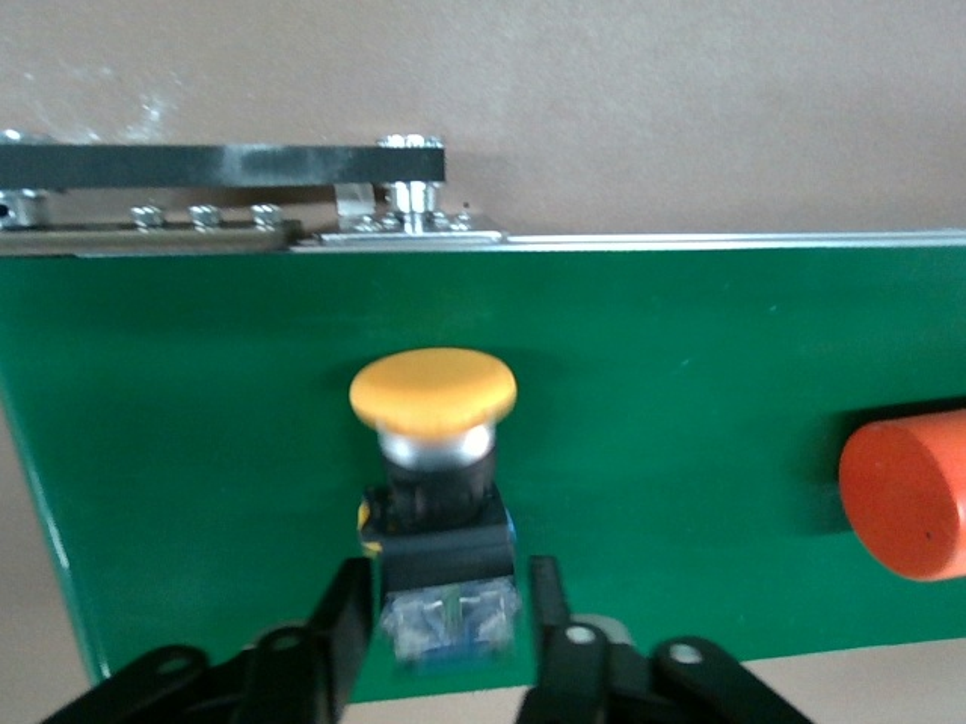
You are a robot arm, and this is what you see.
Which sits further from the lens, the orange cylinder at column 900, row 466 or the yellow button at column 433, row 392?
the orange cylinder
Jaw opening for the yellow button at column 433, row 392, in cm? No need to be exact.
4 cm
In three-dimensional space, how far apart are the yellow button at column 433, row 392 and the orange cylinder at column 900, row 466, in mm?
138 mm
